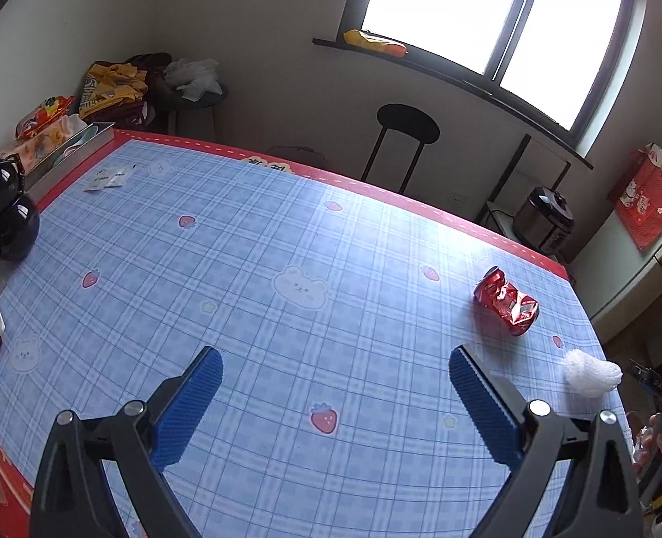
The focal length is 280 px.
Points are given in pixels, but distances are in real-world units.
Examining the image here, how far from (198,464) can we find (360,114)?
1.25 metres

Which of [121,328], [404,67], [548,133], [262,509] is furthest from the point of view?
[548,133]

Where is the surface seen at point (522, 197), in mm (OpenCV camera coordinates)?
(1045, -395, 1272)

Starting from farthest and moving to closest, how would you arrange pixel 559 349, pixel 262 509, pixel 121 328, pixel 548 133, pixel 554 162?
1. pixel 554 162
2. pixel 548 133
3. pixel 559 349
4. pixel 121 328
5. pixel 262 509

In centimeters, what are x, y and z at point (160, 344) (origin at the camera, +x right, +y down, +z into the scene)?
(-17.5, 7.6, 24.6)

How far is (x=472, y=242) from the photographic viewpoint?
0.47 metres

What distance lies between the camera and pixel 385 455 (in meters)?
0.22

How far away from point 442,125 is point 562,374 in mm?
1113

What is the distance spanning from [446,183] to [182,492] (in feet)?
4.86

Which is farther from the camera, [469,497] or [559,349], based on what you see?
[559,349]

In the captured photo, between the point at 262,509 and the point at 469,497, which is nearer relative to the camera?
the point at 262,509

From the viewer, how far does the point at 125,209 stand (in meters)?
0.35

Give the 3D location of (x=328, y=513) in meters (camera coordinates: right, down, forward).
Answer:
(-0.004, 0.211, 0.178)

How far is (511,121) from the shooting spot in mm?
988

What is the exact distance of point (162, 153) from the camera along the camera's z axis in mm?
464

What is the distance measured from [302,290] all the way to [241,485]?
0.730 feet

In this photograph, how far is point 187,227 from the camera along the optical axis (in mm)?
354

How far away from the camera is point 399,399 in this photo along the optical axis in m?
0.27

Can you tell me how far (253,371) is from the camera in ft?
0.84

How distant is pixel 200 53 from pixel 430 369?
137.7cm

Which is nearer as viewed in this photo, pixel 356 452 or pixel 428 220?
pixel 356 452

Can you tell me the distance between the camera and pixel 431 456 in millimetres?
227

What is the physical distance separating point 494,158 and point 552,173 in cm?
40.0
